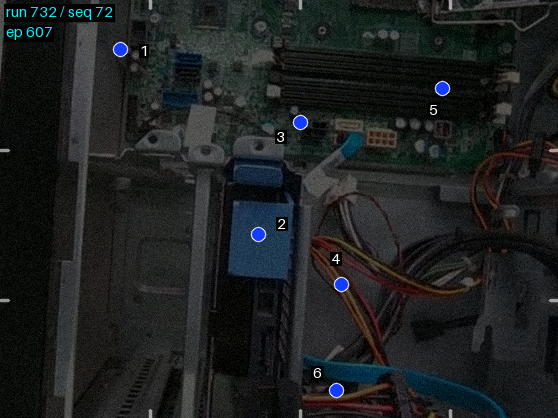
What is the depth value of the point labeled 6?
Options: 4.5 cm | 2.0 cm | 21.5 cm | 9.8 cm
21.5 cm
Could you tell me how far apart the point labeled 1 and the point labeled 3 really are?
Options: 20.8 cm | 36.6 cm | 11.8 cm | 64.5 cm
11.8 cm
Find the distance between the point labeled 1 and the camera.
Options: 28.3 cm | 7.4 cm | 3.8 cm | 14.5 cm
28.3 cm
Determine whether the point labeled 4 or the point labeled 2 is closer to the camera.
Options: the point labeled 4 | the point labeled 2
the point labeled 2
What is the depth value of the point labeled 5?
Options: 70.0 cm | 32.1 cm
32.1 cm
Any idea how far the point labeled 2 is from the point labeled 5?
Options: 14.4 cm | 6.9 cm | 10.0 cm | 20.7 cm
20.7 cm
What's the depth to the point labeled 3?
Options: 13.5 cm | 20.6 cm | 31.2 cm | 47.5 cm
31.2 cm
